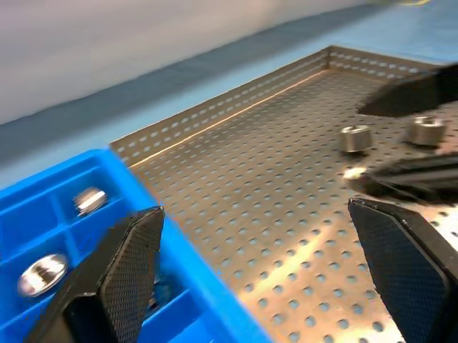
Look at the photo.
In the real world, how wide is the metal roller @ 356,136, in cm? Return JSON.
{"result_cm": 3.3}
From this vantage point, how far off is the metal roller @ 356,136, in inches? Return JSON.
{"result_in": 12.0}
